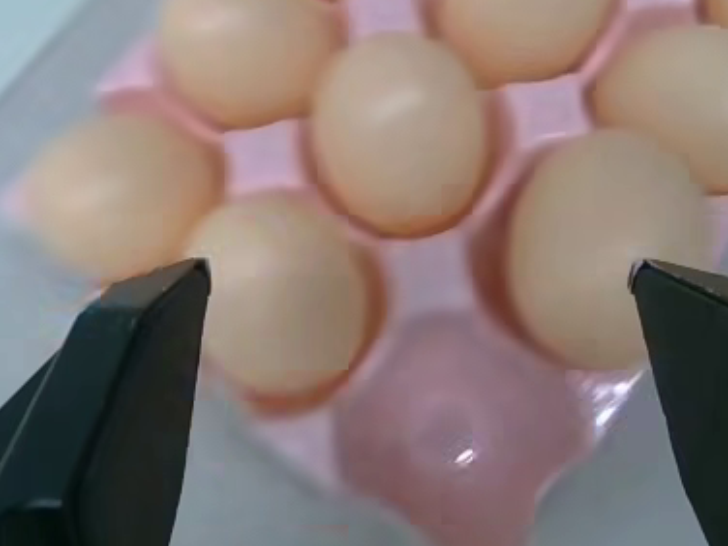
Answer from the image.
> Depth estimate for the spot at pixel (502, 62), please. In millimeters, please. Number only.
168
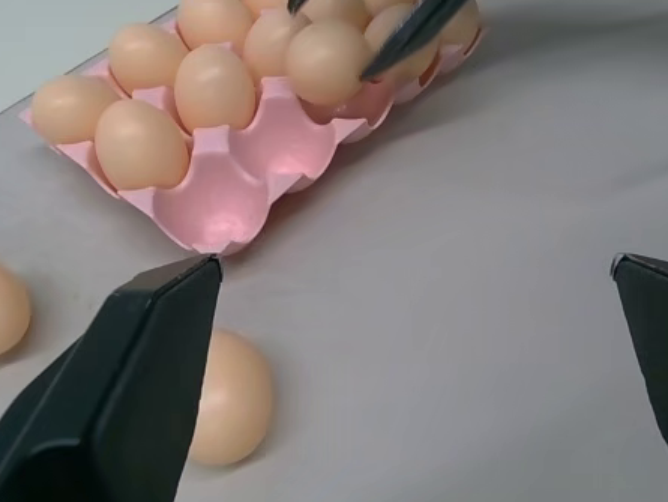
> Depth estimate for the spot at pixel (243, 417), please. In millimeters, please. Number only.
202
